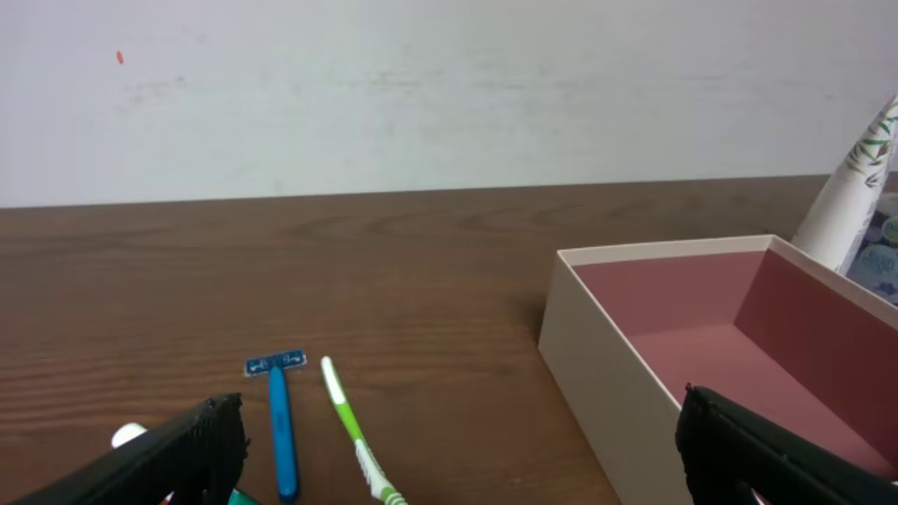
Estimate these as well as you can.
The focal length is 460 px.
- how far should the hand go to the side and up or down to be in front of the toothbrush @ column 375, row 479
Answer in a sentence.
- That's 0.042 meters left and 0.152 meters down.
- How far is the box @ column 721, row 314 from the end effector fingertips? Tell me briefly.
- 0.380 meters from the fingertips.
- Is the toothbrush @ column 375, row 479 beyond where the jaws end up after a 0.2 meters advance along their pointing direction?
- No.
